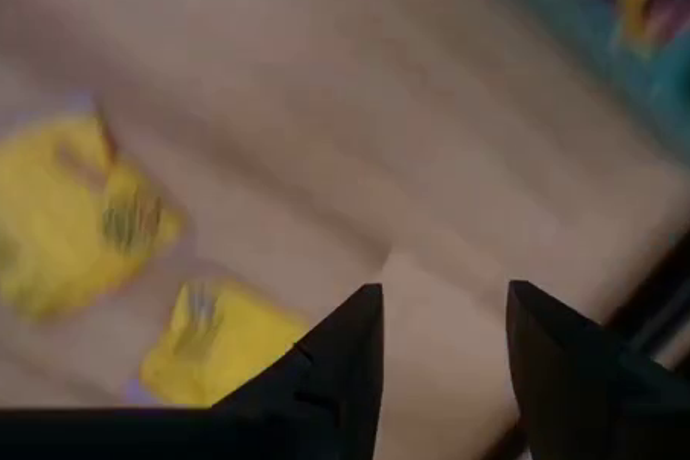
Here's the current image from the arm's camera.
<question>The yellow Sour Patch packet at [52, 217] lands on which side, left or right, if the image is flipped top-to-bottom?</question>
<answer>left</answer>
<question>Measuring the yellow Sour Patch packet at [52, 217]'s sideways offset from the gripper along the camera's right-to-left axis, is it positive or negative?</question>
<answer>positive</answer>
